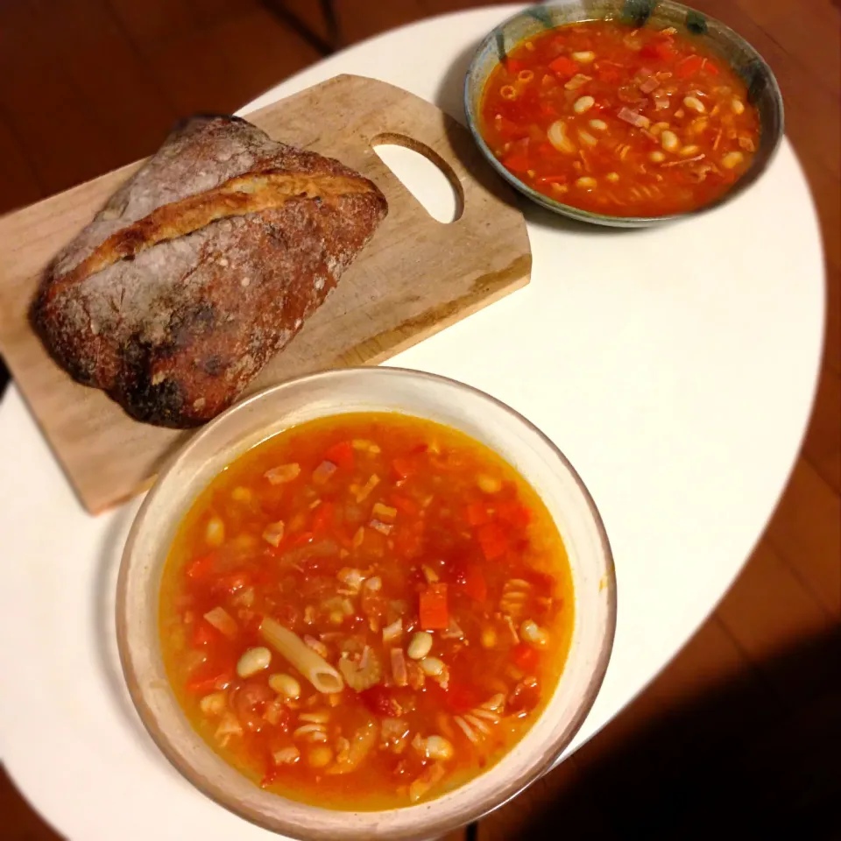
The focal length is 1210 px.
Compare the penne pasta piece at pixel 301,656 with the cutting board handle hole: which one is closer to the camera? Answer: The penne pasta piece
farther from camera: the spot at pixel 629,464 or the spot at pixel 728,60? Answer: The spot at pixel 728,60
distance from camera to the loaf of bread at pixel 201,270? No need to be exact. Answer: 52 cm
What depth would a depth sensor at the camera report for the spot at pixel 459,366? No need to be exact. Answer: 55 cm
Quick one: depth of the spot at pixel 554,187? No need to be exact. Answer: 59 cm
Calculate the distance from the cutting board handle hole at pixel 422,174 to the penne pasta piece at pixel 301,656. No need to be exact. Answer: 27 cm
